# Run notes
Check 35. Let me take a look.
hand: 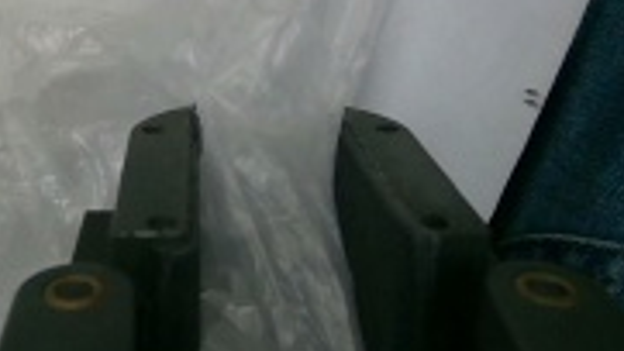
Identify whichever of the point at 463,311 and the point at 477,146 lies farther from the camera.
The point at 477,146
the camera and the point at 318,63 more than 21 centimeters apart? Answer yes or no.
No
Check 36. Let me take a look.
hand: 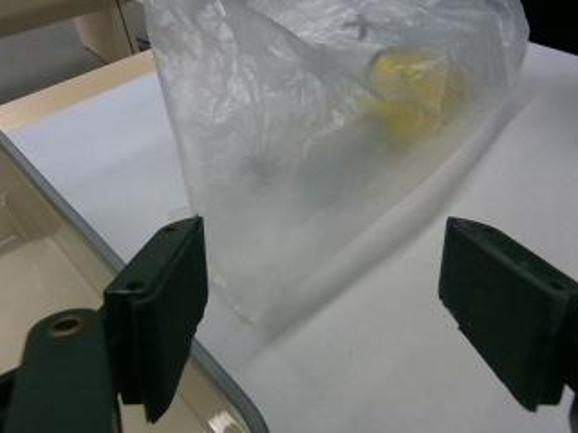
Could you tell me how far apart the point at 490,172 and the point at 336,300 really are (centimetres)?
~17.4 centimeters
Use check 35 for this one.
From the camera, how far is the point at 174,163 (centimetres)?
~8.6 centimeters
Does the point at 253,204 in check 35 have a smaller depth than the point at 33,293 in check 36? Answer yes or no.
Yes
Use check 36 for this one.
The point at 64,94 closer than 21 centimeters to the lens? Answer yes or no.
No
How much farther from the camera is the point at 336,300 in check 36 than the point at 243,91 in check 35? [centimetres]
13.7 centimeters
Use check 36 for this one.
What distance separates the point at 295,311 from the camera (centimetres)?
~23.4 centimeters
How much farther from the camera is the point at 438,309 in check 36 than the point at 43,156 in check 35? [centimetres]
13.9 centimeters
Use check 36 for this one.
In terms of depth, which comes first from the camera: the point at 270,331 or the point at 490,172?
The point at 270,331
